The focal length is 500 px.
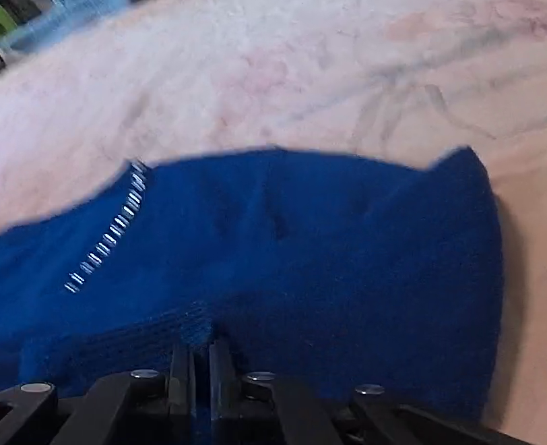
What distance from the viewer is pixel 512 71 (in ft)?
0.762

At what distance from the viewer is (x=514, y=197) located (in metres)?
0.182

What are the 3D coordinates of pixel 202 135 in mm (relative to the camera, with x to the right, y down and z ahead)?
(-45, -56, 315)

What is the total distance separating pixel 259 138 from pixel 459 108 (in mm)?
114

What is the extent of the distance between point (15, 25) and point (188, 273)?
2614mm

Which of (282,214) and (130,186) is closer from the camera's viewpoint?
(282,214)

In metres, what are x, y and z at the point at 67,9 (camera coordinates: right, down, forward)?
(-0.426, -0.462, 0.941)

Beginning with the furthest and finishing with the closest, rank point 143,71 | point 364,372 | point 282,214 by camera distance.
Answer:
point 143,71
point 282,214
point 364,372

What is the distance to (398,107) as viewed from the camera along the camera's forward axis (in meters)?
0.251

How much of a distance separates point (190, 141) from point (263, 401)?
24.1cm

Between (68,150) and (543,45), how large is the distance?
1.176ft

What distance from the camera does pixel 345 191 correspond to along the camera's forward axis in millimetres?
214

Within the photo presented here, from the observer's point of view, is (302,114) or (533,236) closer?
(533,236)

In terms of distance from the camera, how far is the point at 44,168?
388 mm

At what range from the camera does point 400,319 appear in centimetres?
14.0

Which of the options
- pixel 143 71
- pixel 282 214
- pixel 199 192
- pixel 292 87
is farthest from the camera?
pixel 143 71

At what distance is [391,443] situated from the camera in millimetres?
72

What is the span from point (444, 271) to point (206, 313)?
7.5 centimetres

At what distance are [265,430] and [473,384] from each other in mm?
73

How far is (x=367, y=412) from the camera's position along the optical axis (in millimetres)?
83

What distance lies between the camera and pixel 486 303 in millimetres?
144

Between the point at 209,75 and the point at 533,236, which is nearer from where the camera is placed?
the point at 533,236

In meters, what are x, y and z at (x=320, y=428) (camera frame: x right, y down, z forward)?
(0.008, 0.033, 0.077)
